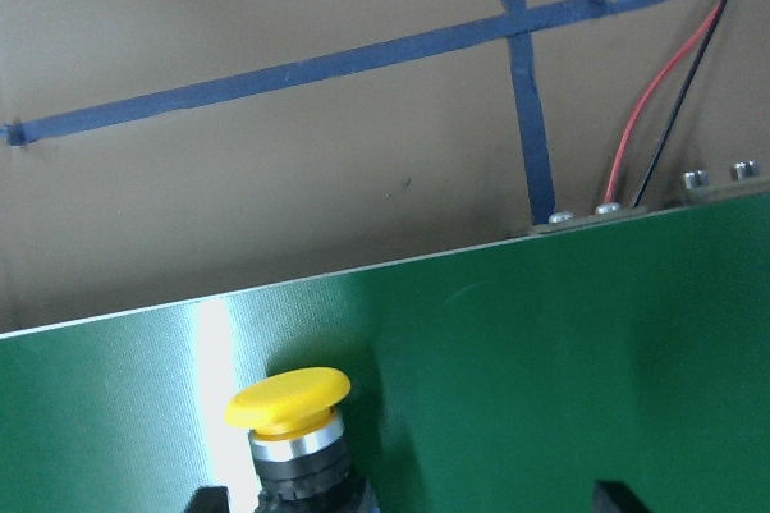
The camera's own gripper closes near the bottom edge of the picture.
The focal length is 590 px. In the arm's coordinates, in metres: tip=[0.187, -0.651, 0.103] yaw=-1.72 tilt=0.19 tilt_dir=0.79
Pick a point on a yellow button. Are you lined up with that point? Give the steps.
Yellow button: at (288, 404)
Spot straight below the gripper: (416, 458)
Offset right in the image ~ -0.035 m
Offset up in the image ~ 0.022 m
Image right, in the arm's axes = (cos(yaw), sin(yaw)) = (cos(-1.72), sin(-1.72)) = (-0.149, -0.989)
Image up, in the arm's axes = (-sin(yaw), cos(yaw)) = (0.989, -0.149)
Move = offset right * image right + offset up * image up = -0.035 * (-0.149, -0.989) + 0.022 * (0.989, -0.149) = (0.027, 0.031) m
Target = tip + move = (0.187, -0.651) + (0.027, 0.031) = (0.214, -0.620) m
Distance to move = sqrt(0.027**2 + 0.031**2) = 0.041 m
Lined up (within 0.02 m)? 0.041 >= 0.02, so no
